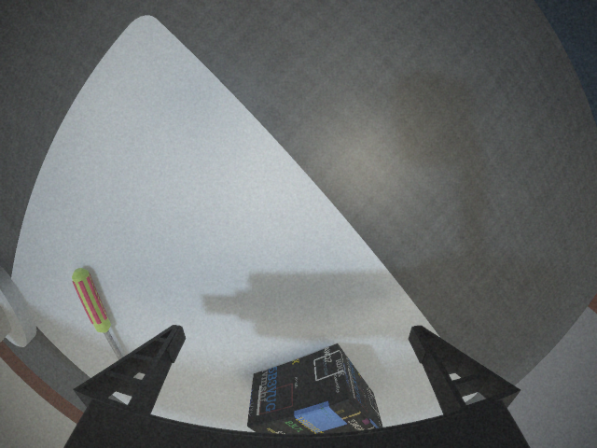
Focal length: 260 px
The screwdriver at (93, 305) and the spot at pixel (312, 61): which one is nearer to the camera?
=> the spot at pixel (312, 61)
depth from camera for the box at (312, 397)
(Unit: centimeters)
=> around 11.9 cm
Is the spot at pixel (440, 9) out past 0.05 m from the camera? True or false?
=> true
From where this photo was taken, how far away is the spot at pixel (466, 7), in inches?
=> around 3.3 in
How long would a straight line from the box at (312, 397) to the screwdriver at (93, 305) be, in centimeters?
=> around 14.1 cm
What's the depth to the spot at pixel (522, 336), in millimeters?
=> around 164 mm
